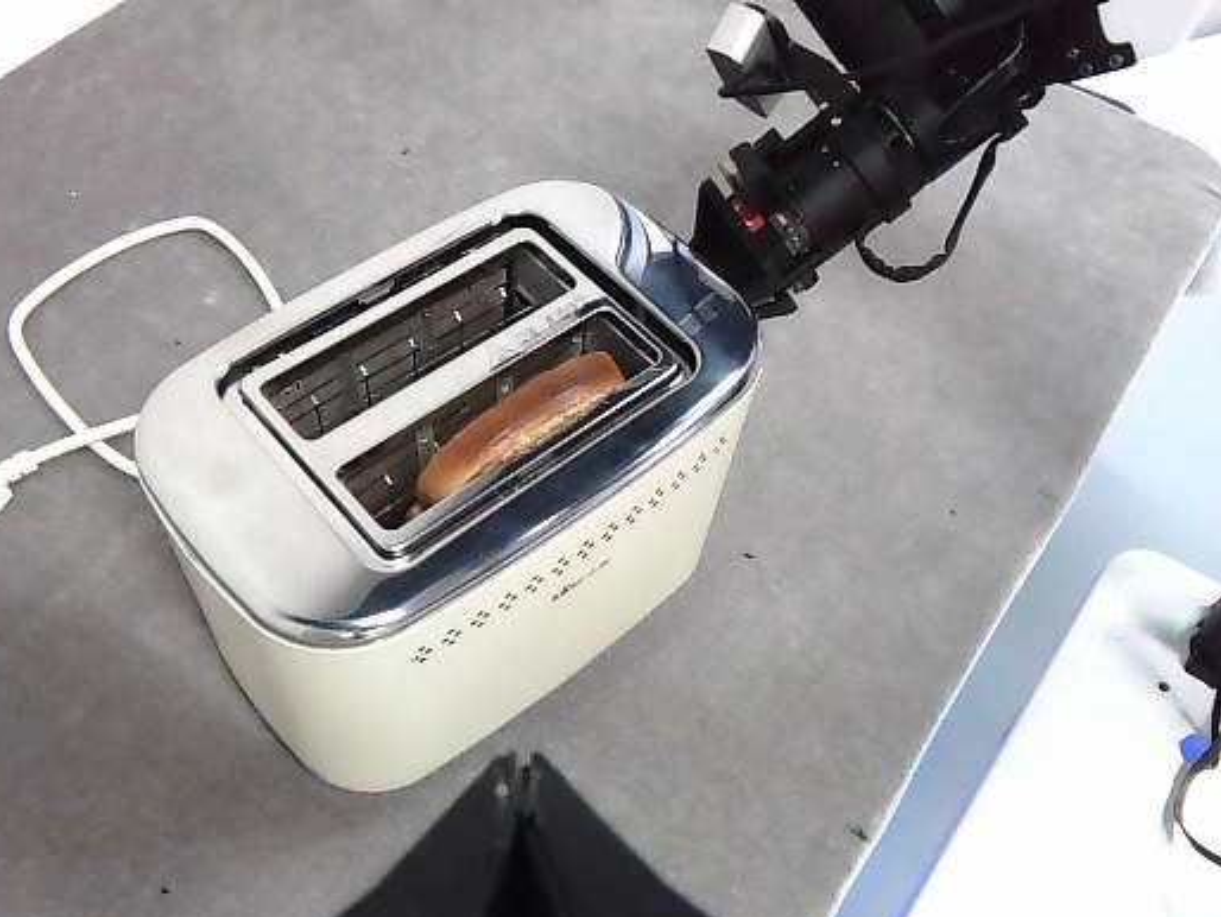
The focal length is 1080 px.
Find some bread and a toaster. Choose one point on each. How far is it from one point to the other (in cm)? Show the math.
Bread: at (557, 397), depth ≈ 41.3 cm
Toaster: at (388, 630), depth ≈ 37.5 cm
Difference across the image ≈ 10.6 cm
Depth difference = 41.3 - 37.5 = 3.8 cm
Total distance = sqrt(difference across the image^2 + depth difference^2) = sqrt(10.6^2 + 3.8^2) = 11.3 cm
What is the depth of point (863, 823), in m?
0.529
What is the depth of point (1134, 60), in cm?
47.4
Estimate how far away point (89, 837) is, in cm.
51.0
